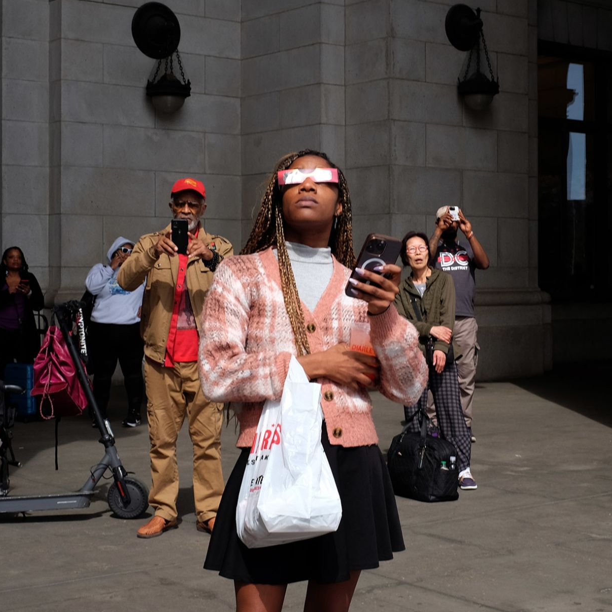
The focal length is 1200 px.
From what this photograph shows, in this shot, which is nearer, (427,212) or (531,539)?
(531,539)

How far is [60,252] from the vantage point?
47.0 ft

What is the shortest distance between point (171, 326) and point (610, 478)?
3.59 m

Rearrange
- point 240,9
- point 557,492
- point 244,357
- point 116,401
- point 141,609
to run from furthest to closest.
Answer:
point 240,9 > point 116,401 > point 557,492 > point 141,609 > point 244,357

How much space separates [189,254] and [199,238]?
0.57 m

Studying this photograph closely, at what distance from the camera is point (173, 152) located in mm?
15344

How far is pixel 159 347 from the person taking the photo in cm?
698

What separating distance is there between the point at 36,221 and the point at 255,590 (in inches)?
461

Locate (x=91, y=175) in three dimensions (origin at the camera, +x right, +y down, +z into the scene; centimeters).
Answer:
(-261, -158, 1463)

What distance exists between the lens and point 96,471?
24.1ft

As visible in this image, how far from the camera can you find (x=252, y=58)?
15788 millimetres

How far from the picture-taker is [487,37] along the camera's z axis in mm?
15470

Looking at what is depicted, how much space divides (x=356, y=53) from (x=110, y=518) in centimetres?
884

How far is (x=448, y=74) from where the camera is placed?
15.1 meters

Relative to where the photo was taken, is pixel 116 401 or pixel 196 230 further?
pixel 116 401

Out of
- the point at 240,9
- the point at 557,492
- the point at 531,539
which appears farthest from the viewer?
the point at 240,9

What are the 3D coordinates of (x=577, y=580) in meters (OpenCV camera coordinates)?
(1.33, 1.35, 5.91)

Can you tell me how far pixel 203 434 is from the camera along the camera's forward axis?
23.1ft

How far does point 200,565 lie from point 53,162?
9.25 metres

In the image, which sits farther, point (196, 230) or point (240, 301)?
point (196, 230)

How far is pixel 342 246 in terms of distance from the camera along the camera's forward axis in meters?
3.73

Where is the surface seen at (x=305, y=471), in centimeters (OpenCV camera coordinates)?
(0, 44, 319)

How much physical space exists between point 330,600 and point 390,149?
11401 millimetres
